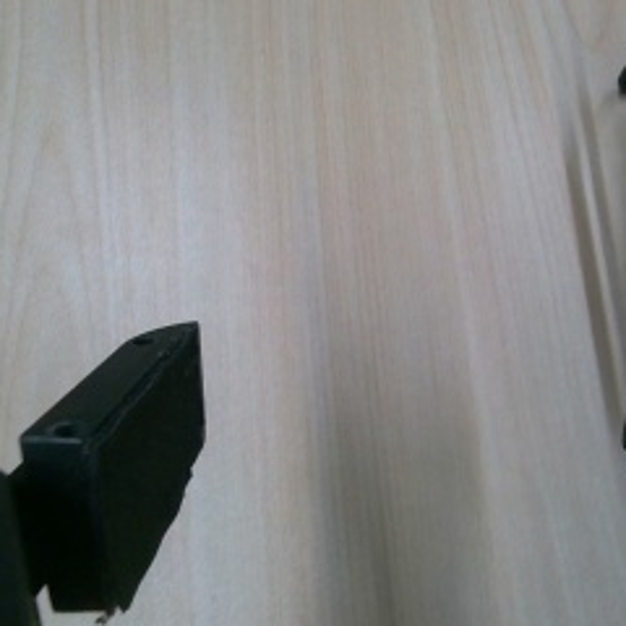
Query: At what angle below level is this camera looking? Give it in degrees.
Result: 78°
